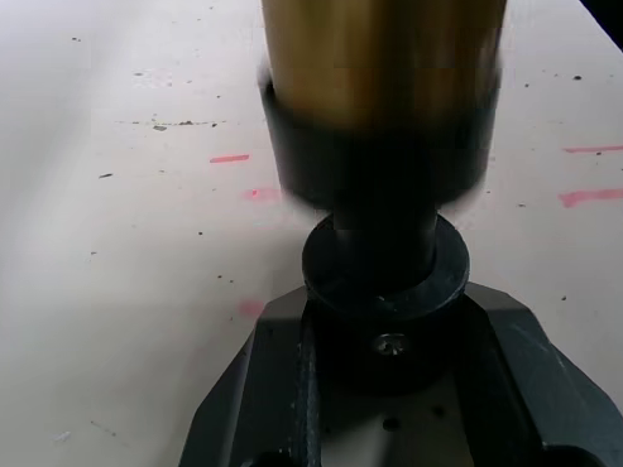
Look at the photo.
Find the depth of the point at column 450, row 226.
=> 8.7cm
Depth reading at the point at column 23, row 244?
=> 12.7cm
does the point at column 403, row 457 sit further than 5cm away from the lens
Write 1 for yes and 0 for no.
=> 1
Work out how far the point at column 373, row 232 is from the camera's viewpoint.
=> 7.0cm
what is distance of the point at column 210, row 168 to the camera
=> 14.3cm
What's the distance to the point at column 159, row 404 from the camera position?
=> 9.3cm
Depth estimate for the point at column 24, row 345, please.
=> 10.5cm
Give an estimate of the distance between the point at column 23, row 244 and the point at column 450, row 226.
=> 10.4cm
